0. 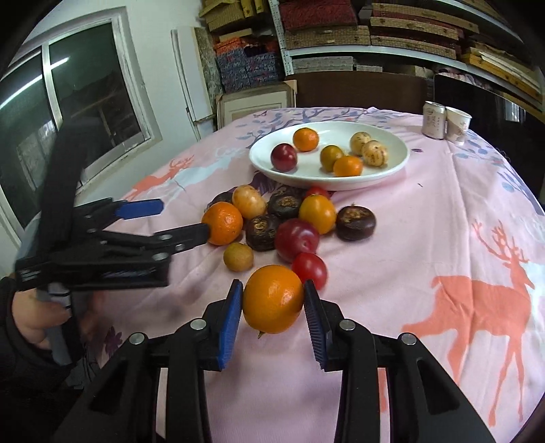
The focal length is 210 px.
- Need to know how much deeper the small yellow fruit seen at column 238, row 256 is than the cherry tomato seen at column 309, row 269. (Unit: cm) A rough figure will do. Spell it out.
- three centimetres
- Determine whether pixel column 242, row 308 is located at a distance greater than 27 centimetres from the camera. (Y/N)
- N
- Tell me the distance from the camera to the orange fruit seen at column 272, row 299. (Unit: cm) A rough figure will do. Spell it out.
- eleven centimetres
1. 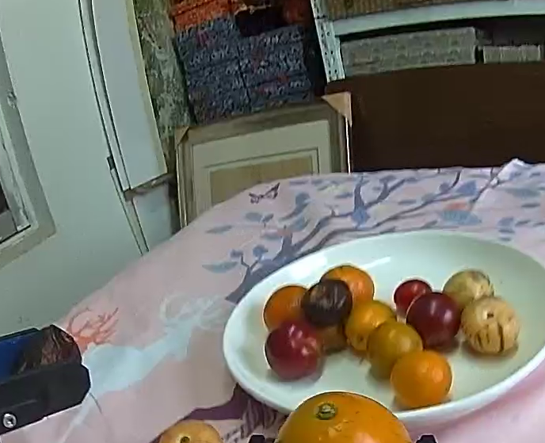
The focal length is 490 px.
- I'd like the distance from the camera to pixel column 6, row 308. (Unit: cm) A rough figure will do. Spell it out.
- one hundred twenty-five centimetres
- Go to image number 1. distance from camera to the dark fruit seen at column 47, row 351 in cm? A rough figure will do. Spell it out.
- eighteen centimetres
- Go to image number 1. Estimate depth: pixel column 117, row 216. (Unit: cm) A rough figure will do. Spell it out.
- one hundred sixty-one centimetres
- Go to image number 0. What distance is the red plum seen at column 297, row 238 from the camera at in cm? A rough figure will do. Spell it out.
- seventeen centimetres
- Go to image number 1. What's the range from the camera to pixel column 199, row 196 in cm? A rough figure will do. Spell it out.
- one hundred sixty-eight centimetres
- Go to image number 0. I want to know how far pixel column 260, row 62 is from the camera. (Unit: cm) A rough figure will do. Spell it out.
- one hundred fifteen centimetres
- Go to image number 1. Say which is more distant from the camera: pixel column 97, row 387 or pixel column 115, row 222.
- pixel column 115, row 222
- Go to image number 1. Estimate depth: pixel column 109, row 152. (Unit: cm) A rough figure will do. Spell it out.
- one hundred fifty-eight centimetres
